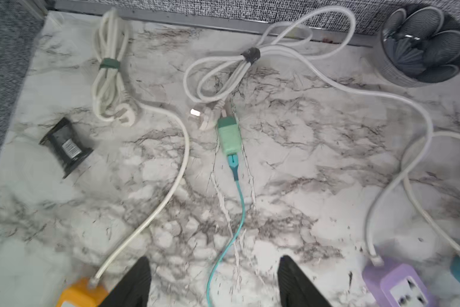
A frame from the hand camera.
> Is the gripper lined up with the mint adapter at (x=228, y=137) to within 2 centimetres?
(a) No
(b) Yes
(a) No
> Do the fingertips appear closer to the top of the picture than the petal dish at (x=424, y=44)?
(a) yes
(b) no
(b) no
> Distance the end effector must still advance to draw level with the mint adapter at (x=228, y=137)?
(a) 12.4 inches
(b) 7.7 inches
(b) 7.7 inches
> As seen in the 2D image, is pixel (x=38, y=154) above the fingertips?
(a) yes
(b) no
(a) yes
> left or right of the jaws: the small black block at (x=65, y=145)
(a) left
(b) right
(a) left
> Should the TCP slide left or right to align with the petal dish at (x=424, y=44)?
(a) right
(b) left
(a) right
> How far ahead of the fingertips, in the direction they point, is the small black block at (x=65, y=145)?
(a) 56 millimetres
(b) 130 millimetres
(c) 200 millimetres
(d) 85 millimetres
(c) 200 millimetres
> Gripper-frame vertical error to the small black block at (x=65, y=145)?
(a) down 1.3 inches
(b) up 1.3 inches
(a) down 1.3 inches
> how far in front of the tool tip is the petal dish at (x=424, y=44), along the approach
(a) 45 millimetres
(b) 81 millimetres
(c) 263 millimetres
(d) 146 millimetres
(c) 263 millimetres
